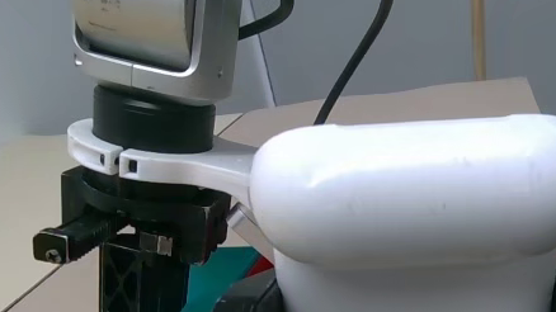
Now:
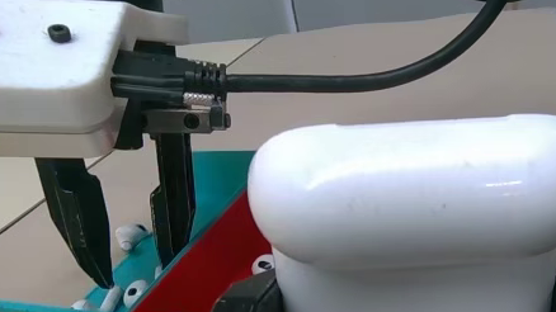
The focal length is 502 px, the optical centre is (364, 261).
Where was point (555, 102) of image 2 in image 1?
hidden
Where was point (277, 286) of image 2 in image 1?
on the gripper
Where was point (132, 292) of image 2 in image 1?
out of view
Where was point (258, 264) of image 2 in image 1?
out of view
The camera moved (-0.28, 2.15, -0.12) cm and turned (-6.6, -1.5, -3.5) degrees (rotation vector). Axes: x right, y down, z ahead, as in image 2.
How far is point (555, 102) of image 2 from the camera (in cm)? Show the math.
Same point in image 1: hidden, so can't triangulate
Depth by eye ≈ 36.5 cm
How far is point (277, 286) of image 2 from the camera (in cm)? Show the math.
Same point in image 1: it moves with the camera, so can't triangulate
Depth by eye ≈ 8.9 cm
